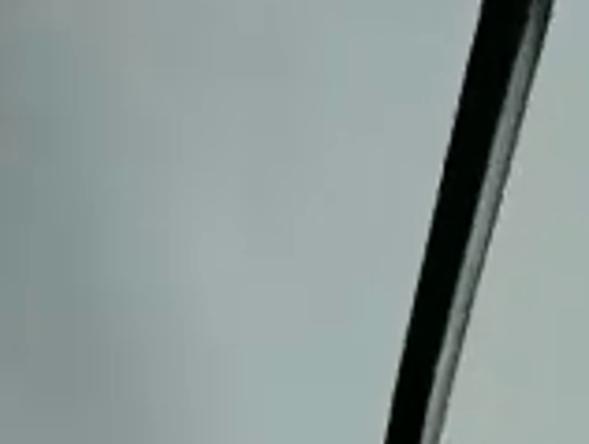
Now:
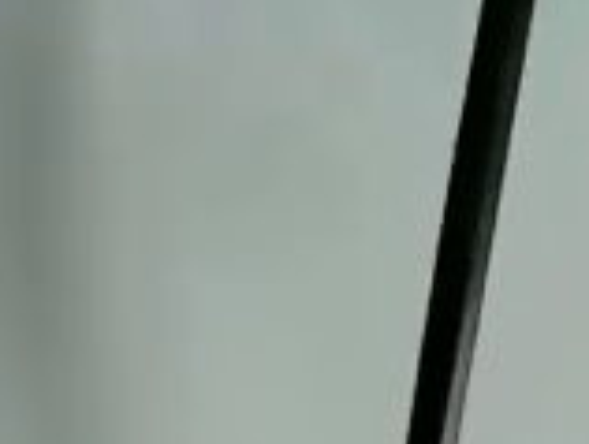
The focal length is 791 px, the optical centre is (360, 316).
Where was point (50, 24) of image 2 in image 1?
out of view
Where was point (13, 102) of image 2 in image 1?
out of view
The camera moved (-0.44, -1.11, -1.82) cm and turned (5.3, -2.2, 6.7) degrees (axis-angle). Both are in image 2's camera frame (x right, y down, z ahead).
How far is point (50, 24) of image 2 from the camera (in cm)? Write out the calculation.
In image 1: out of view, so can't triangulate
Estimated depth ≈ 22.7 cm
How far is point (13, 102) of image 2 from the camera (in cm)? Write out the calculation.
In image 1: out of view, so can't triangulate
Estimated depth ≈ 20.6 cm
